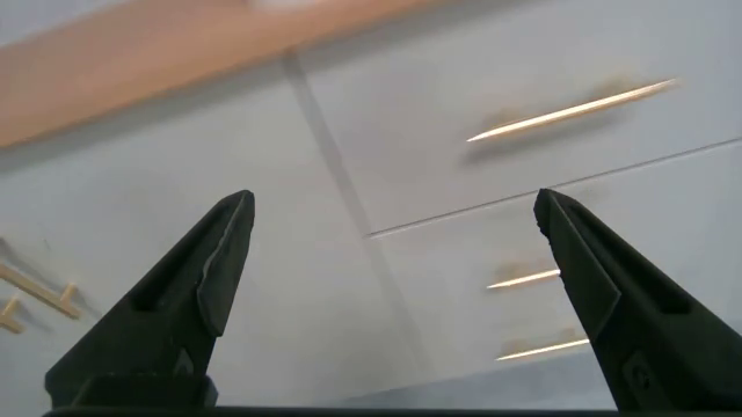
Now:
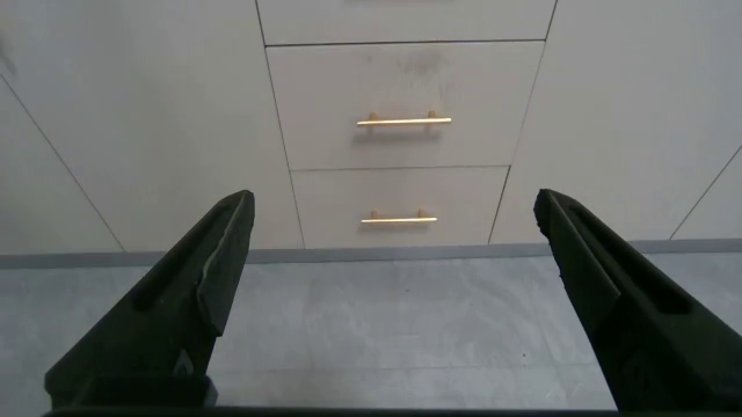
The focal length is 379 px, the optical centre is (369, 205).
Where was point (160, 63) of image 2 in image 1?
[267, 298]
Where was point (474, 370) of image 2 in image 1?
out of view
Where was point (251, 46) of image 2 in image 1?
[365, 262]
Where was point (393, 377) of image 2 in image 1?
out of view
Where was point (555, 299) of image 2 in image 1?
out of view
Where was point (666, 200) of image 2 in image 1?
out of view
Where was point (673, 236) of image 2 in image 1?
out of view
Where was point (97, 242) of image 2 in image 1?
out of view
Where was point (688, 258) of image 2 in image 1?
out of view
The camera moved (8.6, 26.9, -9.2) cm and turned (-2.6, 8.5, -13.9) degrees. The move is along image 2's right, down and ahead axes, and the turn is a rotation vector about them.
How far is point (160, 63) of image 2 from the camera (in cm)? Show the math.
Same point in image 1: (267, 298)
Lens distortion: small
Without the rotation = (267, 298) rotated by (2.6, -8.5, 13.9) degrees = (187, 249)
Parallax in y = 249 - 63 = 186 px
Pixels from centre = 249 - 205 = 44 px
Depth = (focal length × move down - pixels from centre × move ahead) / parallax = (379 × 26.9 - 44 × (-9.2)) / 186 = (10195.1 - (-404.8)) / 186 = 10599.9 / 186 = 57.0 cm
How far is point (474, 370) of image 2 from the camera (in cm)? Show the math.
Same point in image 1: out of view, so can't triangulate
Depth by eye ≈ 71.3 cm
